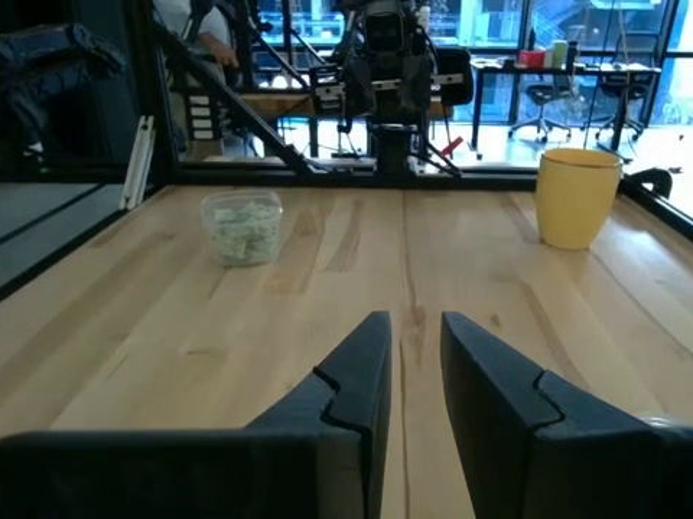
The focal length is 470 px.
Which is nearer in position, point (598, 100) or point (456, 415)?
point (456, 415)

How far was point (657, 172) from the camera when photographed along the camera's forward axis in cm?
67.2

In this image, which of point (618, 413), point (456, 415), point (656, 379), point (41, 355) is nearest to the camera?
point (618, 413)

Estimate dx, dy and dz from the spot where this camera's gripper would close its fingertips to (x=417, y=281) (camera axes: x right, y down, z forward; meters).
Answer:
(0.053, 0.004, 0.357)

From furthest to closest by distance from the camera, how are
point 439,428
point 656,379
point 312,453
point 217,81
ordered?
point 217,81, point 656,379, point 439,428, point 312,453

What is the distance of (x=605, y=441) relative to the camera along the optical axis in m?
0.046

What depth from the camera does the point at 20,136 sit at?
736 millimetres

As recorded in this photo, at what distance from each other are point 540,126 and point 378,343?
4506 millimetres

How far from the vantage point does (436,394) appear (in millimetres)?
321

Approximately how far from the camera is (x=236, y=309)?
427 mm

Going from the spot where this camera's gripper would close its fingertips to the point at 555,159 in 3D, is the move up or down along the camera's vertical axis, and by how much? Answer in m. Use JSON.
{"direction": "up", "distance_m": 0.133}

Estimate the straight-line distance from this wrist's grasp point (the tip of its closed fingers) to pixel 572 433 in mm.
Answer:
53

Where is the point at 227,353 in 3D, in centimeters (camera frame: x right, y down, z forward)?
(-9.1, 7.2, 36.9)

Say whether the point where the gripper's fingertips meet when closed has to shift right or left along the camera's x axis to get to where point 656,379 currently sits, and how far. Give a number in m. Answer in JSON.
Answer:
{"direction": "right", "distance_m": 0.207}

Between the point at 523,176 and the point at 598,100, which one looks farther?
the point at 598,100

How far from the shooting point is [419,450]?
0.279 m

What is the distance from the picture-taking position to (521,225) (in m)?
0.596

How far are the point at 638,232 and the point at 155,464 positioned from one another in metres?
0.661

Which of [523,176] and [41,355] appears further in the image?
[523,176]

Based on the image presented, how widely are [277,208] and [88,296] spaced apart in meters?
0.197

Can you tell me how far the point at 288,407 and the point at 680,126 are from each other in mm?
5064

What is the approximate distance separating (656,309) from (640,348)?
0.076 meters

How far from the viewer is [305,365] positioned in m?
0.353

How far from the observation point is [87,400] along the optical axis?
0.328m

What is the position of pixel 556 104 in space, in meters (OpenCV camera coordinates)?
(1.820, -1.345, 3.928)

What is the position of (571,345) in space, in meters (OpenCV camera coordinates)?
(0.180, 0.069, 0.365)

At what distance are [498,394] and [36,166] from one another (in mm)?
902
